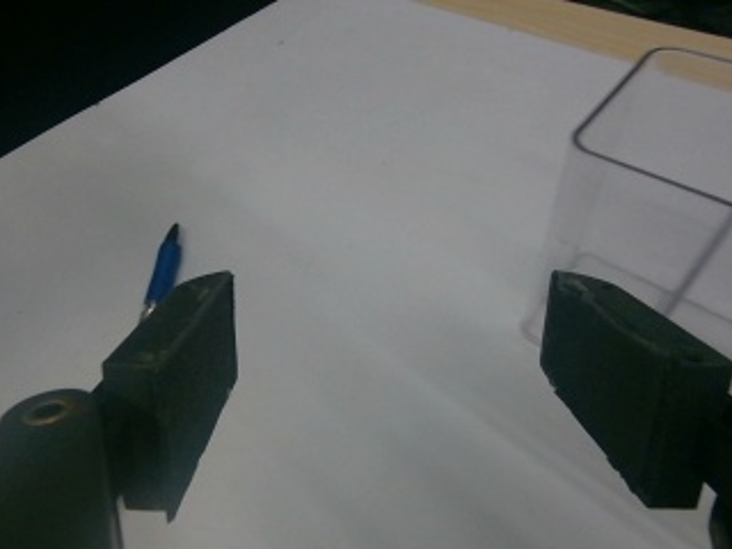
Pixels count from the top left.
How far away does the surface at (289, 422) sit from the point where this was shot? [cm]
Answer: about 20.0 centimetres
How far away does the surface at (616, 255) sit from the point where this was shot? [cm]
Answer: about 15.1 centimetres
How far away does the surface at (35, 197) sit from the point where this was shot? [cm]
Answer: about 30.1 centimetres
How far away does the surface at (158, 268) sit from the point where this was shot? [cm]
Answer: about 24.9 centimetres
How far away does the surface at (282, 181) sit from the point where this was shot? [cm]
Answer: about 29.0 centimetres
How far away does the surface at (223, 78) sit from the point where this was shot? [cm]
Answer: about 36.7 centimetres
